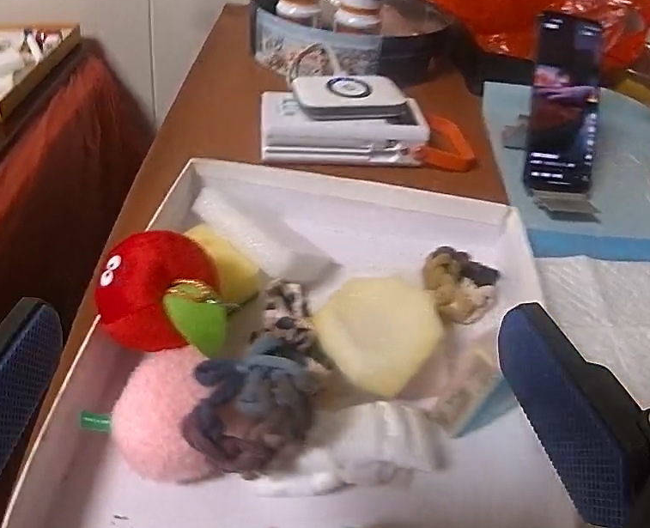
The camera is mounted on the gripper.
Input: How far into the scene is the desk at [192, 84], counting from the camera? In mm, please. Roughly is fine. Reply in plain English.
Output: It's about 546mm away.
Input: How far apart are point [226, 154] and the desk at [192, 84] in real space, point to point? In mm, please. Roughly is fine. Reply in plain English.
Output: roughly 146mm
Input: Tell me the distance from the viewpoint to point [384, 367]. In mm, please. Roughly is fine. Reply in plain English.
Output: Estimated at 262mm.
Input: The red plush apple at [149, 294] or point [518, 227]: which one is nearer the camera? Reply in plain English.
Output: Pretty sure it's the red plush apple at [149, 294].
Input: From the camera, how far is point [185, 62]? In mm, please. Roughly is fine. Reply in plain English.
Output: 837mm, roughly.
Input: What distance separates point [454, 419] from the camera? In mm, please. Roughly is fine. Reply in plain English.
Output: 276mm from the camera.
